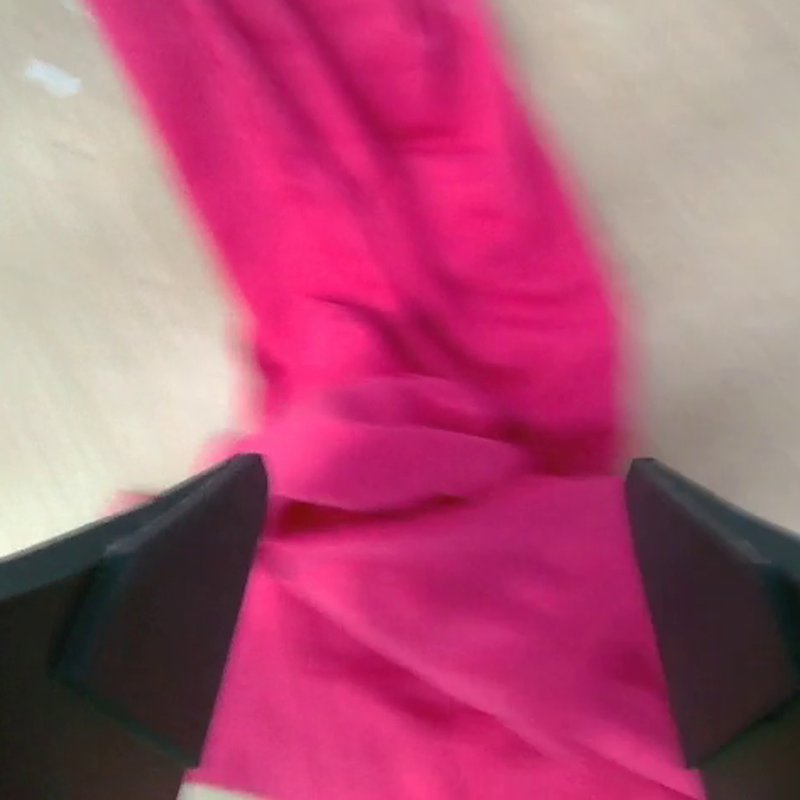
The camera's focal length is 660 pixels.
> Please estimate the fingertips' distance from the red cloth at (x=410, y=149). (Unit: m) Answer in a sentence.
The distance separating the red cloth at (x=410, y=149) from the fingertips is 0.191 m.
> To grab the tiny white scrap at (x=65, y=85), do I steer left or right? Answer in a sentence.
Aligning the TCP with the tiny white scrap at (x=65, y=85) requires a shift to the left.
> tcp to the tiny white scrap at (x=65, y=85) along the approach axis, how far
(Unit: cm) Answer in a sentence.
Ignoring sideways offset, the tiny white scrap at (x=65, y=85) is ahead of the fingertips along the approach axis by 28.4 cm.
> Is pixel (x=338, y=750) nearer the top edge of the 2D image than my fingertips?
No.
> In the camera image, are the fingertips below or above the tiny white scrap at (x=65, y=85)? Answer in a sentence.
The fingertips appear below the tiny white scrap at (x=65, y=85) in the camera image.
